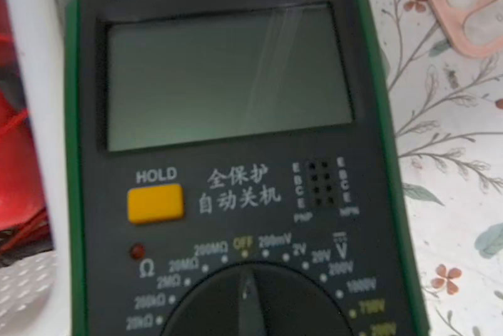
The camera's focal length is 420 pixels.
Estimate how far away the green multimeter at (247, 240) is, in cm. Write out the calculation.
Actual size ≈ 7.1 cm
Opposite edges: (77, 243), (410, 239)
Apparent size = √((410 - 77)² + (243 - 239)²) = 333 px
Distance = focal length · actual size / apparent size = 420 · 7.1 / 333 = 9.0 cm
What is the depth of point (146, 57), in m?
0.10
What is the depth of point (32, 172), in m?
0.19
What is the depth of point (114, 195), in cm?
9.2
